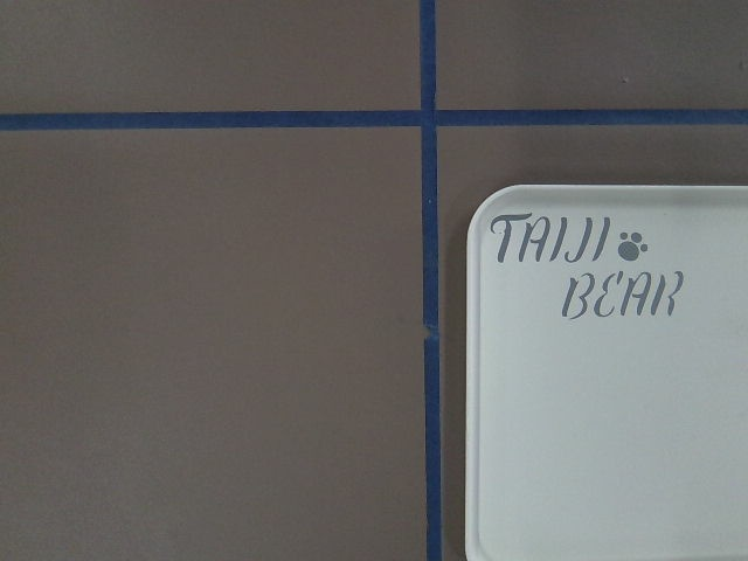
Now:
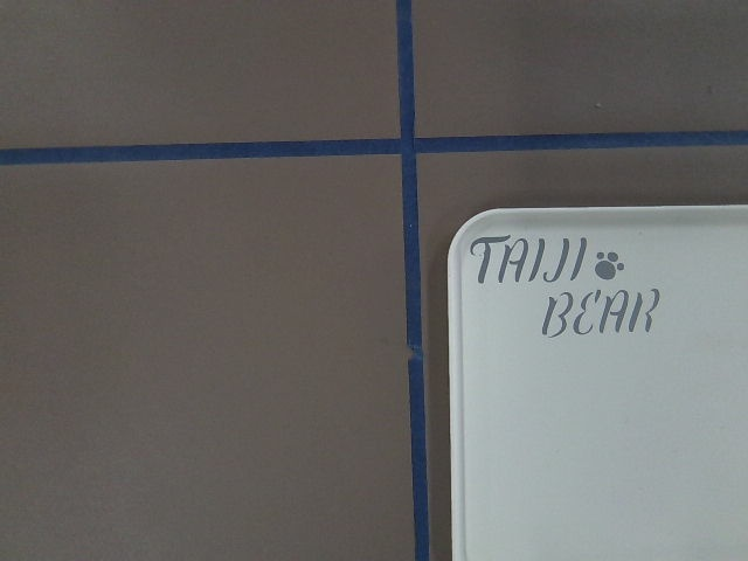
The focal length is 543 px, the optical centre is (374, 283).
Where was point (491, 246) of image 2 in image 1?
[512, 223]
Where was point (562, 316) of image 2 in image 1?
[583, 297]
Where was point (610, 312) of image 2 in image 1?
[632, 294]
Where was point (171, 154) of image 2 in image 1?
[183, 122]
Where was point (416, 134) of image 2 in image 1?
[437, 106]
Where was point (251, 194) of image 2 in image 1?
[266, 165]
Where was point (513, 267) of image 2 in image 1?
[534, 246]
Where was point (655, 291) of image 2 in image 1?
[678, 274]
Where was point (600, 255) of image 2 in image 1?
[623, 235]
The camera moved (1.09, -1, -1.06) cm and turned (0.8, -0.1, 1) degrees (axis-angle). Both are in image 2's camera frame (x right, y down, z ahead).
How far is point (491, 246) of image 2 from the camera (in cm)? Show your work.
Match in image 1: (512, 223)
Lens distortion: small
Without the rotation = (512, 223) rotated by (-0.8, 0.1, -1) degrees = (512, 228)
Shift in x = 512 - 491 = 21 px
Pixels from centre = 512 - 374 = 138 px
Depth = (focal length * move right - pixels from centre * move ahead) / shift = (543 * 1.09 - 138 * (-1.06)) / 21 = (591.87 - (-146.28)) / 21 = 738.15 / 21 = 35.1 cm
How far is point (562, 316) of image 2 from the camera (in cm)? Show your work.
Match in image 1: (583, 297)
Lens distortion: small
Without the rotation = (583, 297) rotated by (-0.8, 0.1, -1) degrees = (584, 301)
Shift in x = 584 - 562 = 22 px
Pixels from centre = 584 - 374 = 210 px
Depth = (focal length * move right - pixels from centre * move ahead) / shift = (543 * 1.09 - 210 * (-1.06)) / 22 = (591.87 - (-222.6)) / 22 = 814.47 / 22 = 37.0 cm
